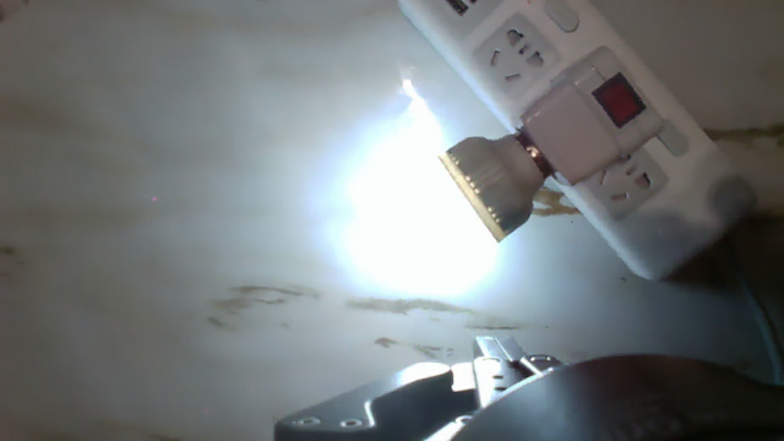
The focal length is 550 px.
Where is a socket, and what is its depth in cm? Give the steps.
Position in the image: (516, 56)
Opposite edges: (490, 84), (540, 33)
Size in the image = sqrt((540 - 490)^2 + (84 - 33)^2) = 71 px
Actual size ≈ 3.5 cm
Distance from the camera = focal length * actual size / size in the image = 550 * 3.5 / 71 = 27.1 cm
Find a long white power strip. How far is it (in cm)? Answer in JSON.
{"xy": [663, 202], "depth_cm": 28.9}
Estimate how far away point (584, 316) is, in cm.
33.0
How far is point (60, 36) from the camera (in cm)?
34.0
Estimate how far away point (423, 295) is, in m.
0.338
